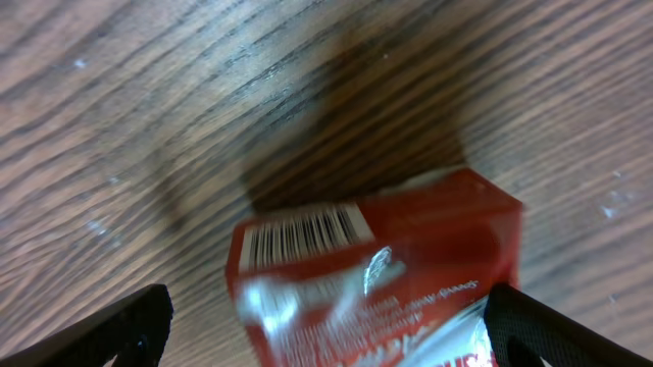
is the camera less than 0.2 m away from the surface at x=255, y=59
yes
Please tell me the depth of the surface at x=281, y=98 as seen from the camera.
0.093 m
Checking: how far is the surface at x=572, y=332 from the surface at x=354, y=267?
0.045 m
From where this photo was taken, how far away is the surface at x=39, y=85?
0.093 m
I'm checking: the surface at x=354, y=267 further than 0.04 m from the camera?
yes
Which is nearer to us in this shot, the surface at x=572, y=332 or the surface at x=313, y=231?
the surface at x=572, y=332
